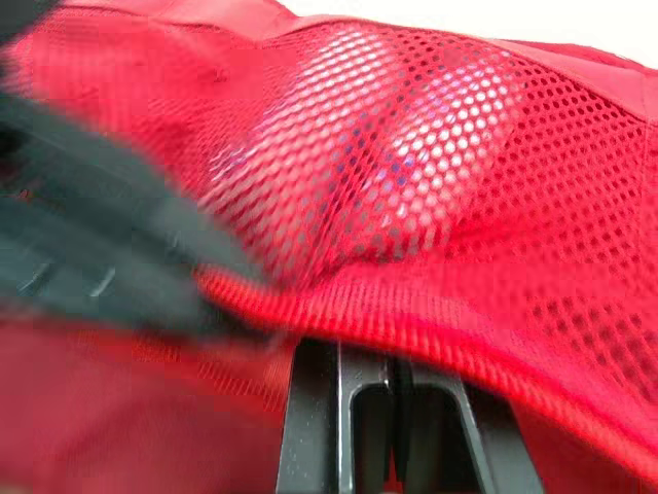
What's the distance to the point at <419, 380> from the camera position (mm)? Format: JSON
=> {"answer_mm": 60}
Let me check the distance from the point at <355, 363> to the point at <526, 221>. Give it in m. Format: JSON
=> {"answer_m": 0.06}
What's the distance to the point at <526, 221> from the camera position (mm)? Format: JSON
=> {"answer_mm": 95}
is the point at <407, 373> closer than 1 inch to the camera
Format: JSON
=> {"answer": false}
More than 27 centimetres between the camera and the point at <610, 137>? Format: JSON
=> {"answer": false}
